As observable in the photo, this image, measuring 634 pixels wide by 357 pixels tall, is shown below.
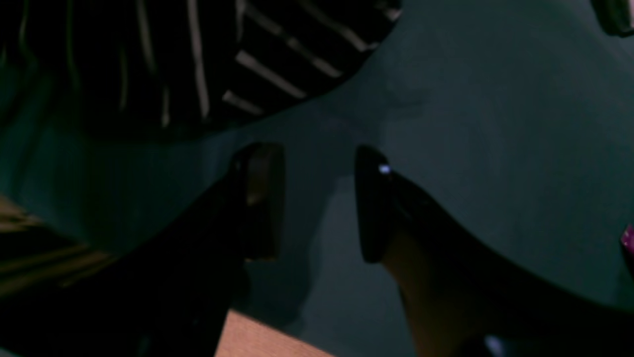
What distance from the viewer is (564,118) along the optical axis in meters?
0.258

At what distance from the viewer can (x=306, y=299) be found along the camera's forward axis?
20.2 centimetres

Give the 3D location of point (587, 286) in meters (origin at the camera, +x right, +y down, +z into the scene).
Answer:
(0.251, 0.101, 0.249)

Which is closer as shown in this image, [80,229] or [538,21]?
[80,229]

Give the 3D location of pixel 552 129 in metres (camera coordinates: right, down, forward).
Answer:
(0.222, -0.047, 0.254)

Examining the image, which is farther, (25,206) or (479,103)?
(479,103)

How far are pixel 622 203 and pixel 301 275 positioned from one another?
1.061 ft

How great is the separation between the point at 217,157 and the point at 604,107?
372 mm

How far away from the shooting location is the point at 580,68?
26.6cm

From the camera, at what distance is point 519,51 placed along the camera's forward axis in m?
0.255

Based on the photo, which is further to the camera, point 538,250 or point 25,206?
point 538,250

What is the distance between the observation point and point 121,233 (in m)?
0.184

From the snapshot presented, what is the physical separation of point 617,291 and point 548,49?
0.243 metres

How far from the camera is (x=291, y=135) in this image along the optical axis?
209 millimetres

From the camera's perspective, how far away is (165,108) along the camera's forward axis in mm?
193

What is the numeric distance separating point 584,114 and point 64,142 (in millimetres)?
442

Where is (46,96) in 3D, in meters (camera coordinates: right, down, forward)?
(-0.184, -0.055, 0.180)

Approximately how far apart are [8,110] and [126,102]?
0.240 feet

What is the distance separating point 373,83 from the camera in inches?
8.85

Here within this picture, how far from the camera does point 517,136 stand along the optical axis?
0.810ft
